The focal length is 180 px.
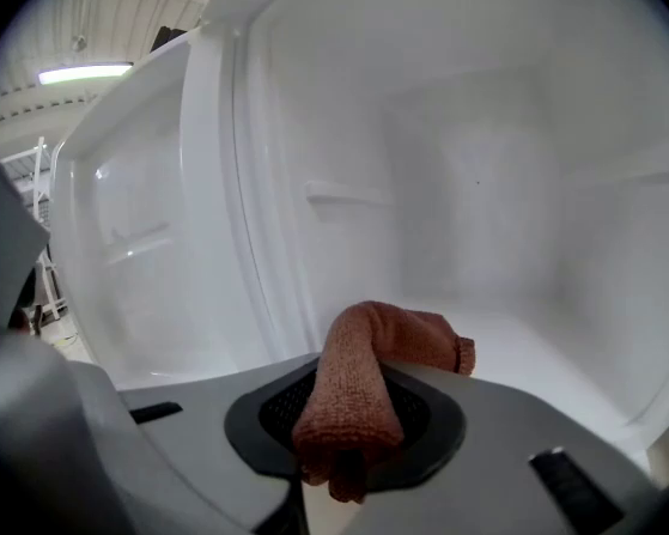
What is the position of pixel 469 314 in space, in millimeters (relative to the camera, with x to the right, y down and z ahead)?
(150, 54, 169)

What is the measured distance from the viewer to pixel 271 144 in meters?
0.09

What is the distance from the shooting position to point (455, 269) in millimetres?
178

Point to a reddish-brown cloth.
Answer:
(365,383)

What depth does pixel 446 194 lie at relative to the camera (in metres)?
0.17

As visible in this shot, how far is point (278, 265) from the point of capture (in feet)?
0.35

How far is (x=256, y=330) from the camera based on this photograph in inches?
4.46

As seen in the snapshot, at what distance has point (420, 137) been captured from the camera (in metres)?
0.16

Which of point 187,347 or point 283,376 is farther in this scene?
point 187,347

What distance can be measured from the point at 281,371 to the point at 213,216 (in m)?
0.09

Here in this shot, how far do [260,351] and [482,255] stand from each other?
0.741 ft

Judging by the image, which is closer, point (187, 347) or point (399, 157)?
point (187, 347)

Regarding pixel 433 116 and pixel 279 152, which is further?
pixel 433 116

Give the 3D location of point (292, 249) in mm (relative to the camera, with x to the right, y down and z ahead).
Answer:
(-27, -11, 113)

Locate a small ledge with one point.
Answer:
(346, 199)

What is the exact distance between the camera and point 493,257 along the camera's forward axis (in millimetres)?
152

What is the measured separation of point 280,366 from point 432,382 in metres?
0.07

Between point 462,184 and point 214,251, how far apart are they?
0.23 meters

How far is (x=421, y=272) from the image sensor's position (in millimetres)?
199
